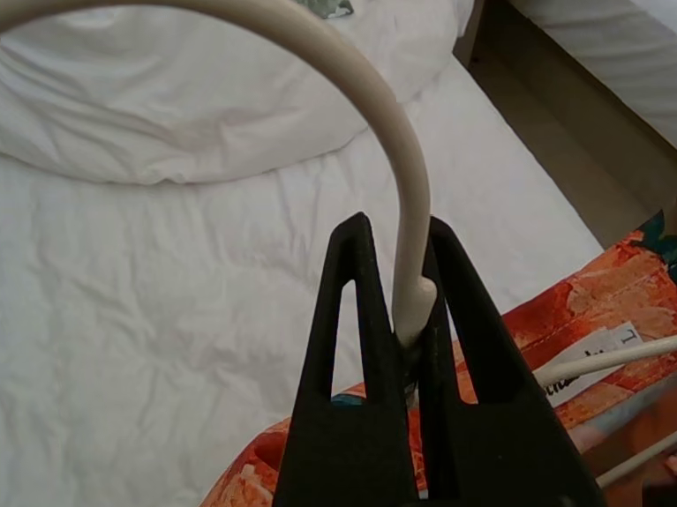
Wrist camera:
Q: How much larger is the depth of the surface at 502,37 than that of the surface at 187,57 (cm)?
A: By about 129 cm.
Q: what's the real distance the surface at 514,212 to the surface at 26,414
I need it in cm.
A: Estimated: 76 cm.
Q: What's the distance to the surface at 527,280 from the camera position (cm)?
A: I'd say 85 cm.
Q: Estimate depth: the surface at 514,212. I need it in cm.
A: 94 cm, roughly.
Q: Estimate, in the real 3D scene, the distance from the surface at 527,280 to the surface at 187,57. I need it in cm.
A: I get 60 cm.
